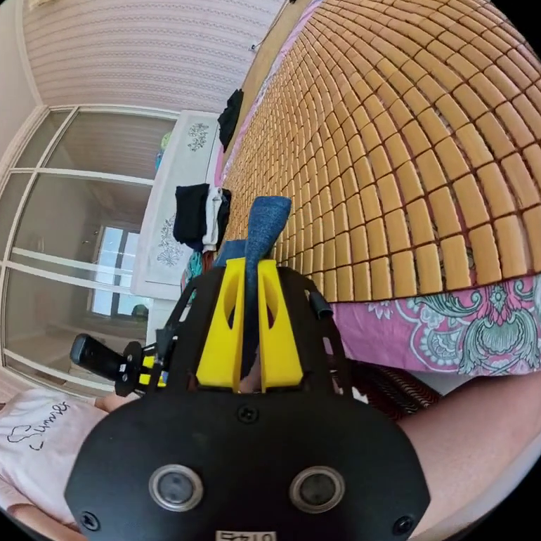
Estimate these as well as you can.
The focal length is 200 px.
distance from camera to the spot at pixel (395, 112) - 15.0 centimetres.
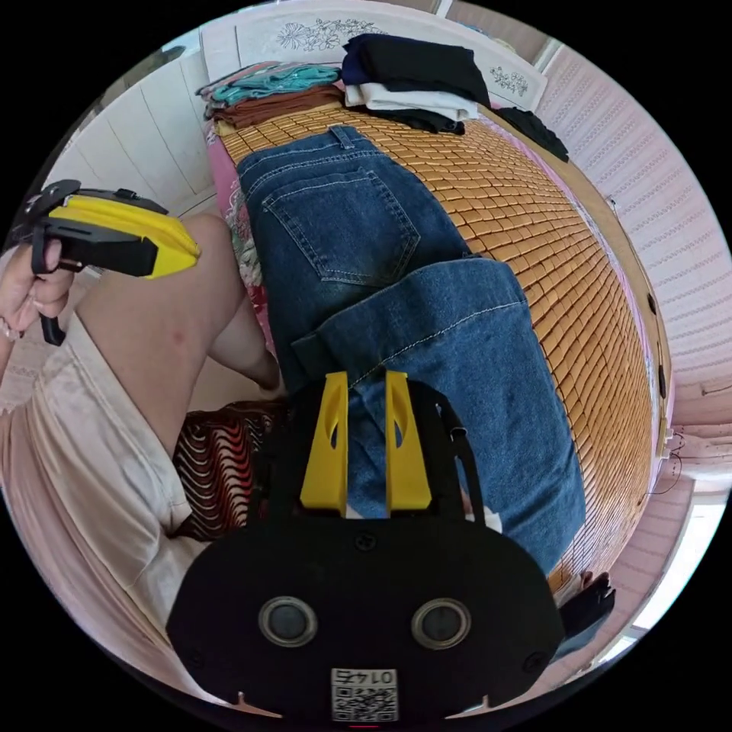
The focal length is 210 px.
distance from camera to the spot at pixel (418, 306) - 16.1 centimetres.
